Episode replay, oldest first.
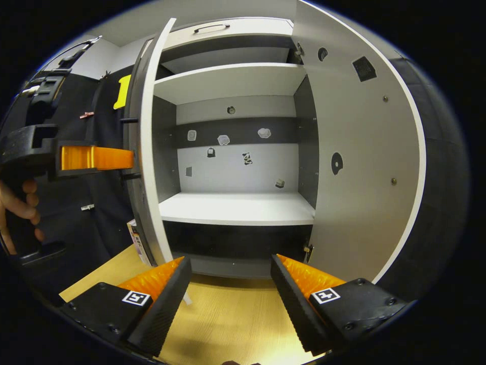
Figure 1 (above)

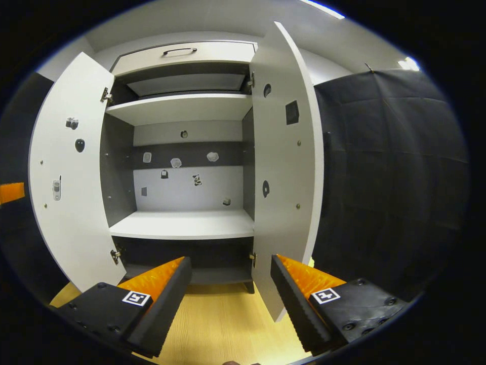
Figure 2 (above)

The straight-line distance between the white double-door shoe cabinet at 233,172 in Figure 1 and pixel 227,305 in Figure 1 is 555 mm.
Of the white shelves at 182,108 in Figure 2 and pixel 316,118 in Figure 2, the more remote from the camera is the white shelves at 182,108 in Figure 2.
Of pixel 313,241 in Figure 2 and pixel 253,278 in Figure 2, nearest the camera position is pixel 313,241 in Figure 2.
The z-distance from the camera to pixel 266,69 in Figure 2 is 290 mm.
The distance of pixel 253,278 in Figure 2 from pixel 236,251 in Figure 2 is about 200 mm.
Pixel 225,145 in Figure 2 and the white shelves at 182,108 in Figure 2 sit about 264 mm from each other.
